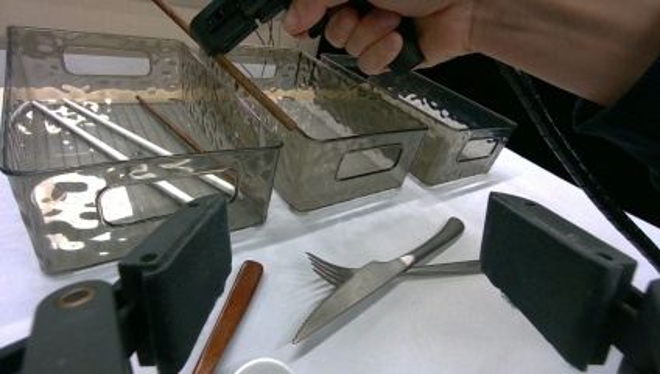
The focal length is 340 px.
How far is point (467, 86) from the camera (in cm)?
91.3
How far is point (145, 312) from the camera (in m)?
0.061
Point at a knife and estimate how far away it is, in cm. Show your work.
Pixel: (377, 273)
Edges: (367, 265), (380, 286)
Size in the image = √((380 - 367)² + (286 - 265)²) = 25 px
Real size ≈ 1.8 cm
Depth = focal length × real size / size in the image = 340 × 1.8 / 25 = 24.5 cm
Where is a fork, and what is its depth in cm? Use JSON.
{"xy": [335, 273], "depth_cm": 25.5}
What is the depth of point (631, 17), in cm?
14.8
